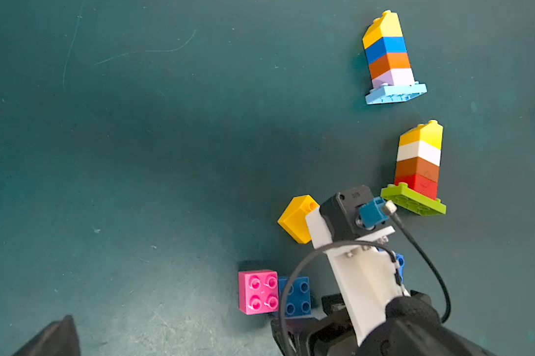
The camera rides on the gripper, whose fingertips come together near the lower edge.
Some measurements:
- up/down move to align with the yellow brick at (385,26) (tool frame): 4 centimeters up
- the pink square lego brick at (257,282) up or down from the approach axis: down
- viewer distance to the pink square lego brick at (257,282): 29 centimeters
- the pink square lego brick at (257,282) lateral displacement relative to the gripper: 2 centimeters to the right
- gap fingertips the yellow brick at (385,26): 38 centimeters
